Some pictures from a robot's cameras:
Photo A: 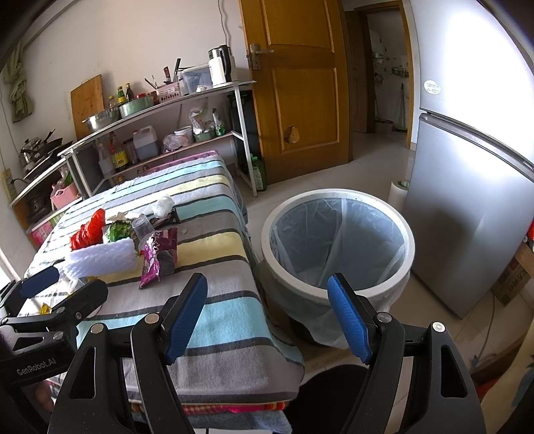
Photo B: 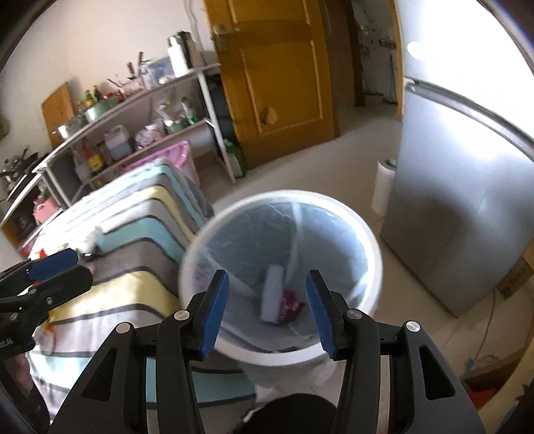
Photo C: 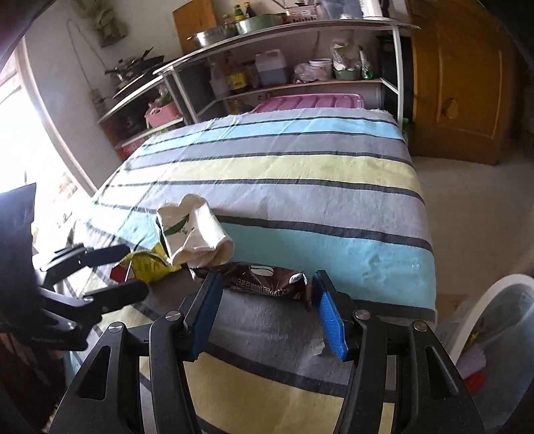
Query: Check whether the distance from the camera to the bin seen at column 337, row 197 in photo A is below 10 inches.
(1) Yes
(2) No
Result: 2
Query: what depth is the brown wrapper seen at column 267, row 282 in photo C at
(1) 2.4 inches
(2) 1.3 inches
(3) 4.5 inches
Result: 3
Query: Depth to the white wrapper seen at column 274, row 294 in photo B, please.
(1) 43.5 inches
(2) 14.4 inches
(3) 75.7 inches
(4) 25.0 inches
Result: 2
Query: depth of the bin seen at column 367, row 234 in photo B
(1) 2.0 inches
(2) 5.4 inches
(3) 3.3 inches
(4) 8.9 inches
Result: 4
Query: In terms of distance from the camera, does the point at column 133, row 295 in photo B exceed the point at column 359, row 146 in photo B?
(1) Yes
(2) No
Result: 2
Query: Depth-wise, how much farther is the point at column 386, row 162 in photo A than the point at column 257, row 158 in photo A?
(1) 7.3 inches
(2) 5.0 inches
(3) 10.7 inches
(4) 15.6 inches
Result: 3
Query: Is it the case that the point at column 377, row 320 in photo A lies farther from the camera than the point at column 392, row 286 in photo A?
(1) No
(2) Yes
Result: 1
